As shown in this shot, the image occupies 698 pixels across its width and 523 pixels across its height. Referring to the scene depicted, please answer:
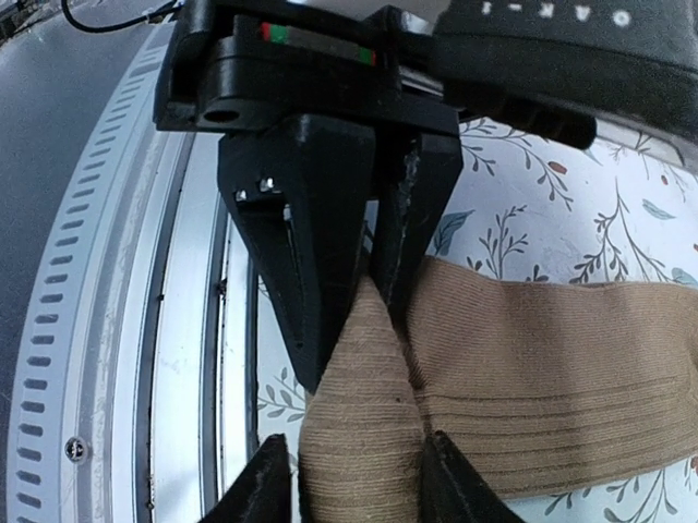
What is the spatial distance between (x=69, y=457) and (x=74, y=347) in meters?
0.050

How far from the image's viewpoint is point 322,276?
0.089 metres

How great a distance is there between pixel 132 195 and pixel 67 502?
0.153m

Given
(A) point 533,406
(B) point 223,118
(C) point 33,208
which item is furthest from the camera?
(C) point 33,208

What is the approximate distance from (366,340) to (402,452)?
0.030 m

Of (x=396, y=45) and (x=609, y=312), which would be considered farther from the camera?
(x=609, y=312)

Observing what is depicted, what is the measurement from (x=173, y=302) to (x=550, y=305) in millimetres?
152

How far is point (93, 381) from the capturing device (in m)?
0.125

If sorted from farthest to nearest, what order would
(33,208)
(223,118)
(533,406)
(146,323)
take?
(33,208), (146,323), (533,406), (223,118)

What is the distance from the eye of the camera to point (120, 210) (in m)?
0.168

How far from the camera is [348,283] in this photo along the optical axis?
94 millimetres

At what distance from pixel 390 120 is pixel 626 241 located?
14.6cm

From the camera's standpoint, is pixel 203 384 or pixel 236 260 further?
pixel 236 260

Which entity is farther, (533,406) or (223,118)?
(533,406)

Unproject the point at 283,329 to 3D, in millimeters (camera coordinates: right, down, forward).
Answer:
(-22, 23, 116)

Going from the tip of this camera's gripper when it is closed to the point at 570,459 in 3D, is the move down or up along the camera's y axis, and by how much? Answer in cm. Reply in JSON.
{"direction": "down", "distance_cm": 1.8}

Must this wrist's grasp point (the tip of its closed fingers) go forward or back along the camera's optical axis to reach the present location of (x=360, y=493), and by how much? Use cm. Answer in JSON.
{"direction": "back", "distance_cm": 1.9}

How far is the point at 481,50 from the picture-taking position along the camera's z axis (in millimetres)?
45

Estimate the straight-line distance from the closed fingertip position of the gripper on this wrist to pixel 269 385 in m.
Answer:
0.046

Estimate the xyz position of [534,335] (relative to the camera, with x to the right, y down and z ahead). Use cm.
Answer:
(6.7, 2.8, 12.3)

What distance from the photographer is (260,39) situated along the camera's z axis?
0.064m

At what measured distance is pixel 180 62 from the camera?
67 mm

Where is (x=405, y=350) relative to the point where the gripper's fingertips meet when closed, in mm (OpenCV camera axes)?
(16, -23, 24)

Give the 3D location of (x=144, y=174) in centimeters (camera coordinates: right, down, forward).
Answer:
(-11.4, -4.6, 18.0)

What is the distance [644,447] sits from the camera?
10.0 cm

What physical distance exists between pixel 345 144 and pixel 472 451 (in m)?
0.102

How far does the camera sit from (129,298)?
0.144 metres
